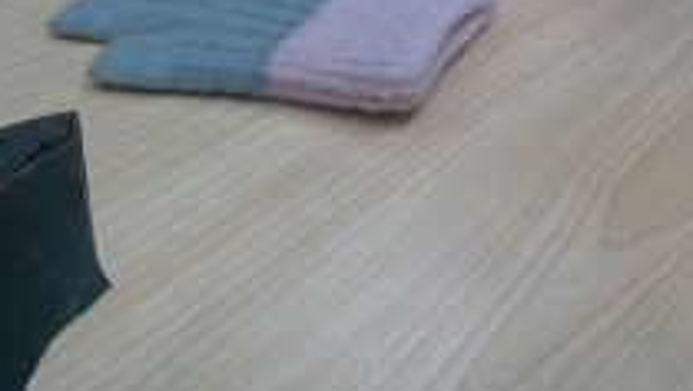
- Does the spot at x=356, y=190 or the spot at x=124, y=84 sit farther from the camera?
- the spot at x=124, y=84
- Does the spot at x=263, y=84 or the spot at x=273, y=243 sit farther from the camera?
- the spot at x=263, y=84
- Determine the distance from the spot at x=571, y=114 to the spot at x=263, y=84.
- around 97 mm
- How far does the camera sit from the spot at x=661, y=177?
- around 194 mm
